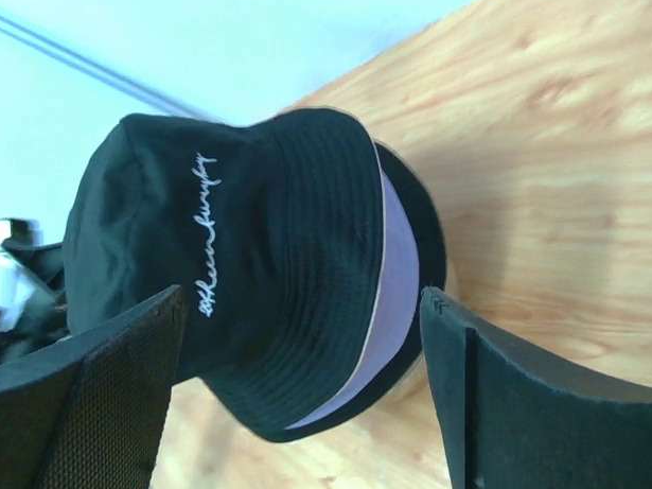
<question>i need the depth for the spot at pixel column 307, row 413
No need to be exact.</question>
<answer>Looks like 28 centimeters.</answer>
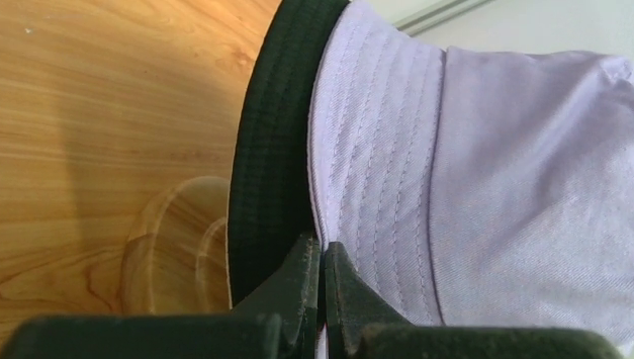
<question>i need the depth for the spot at pixel column 213, row 218
No need to be exact.</question>
<answer>Looks like 28 centimeters.</answer>
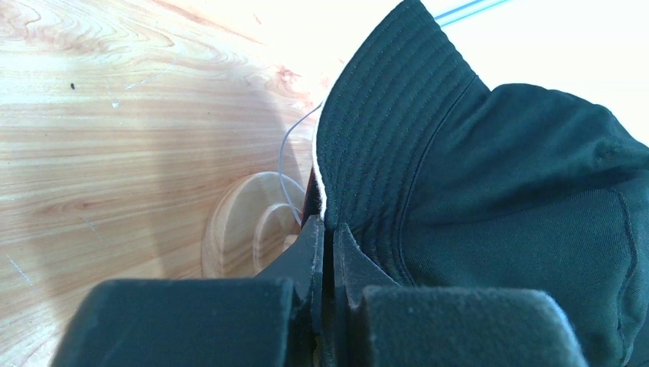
<question>i need the depth for the spot at pixel column 239, row 51
No need to be exact.</question>
<answer>Looks like 33 centimeters.</answer>
